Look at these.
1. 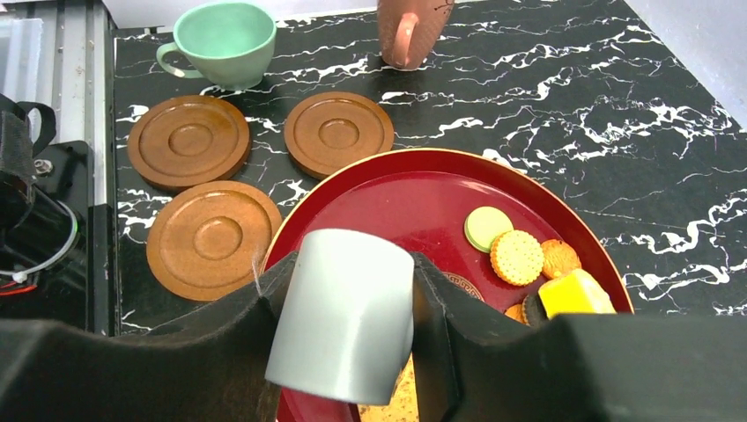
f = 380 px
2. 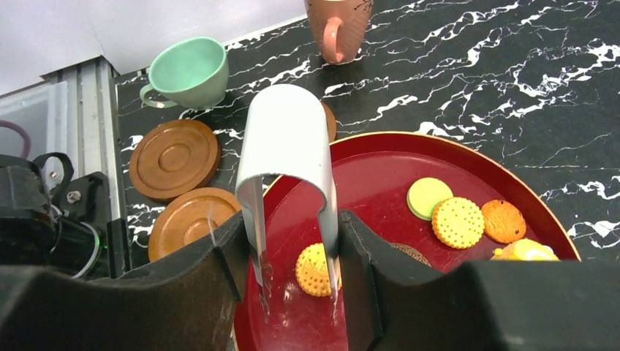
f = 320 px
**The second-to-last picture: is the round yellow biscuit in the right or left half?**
right

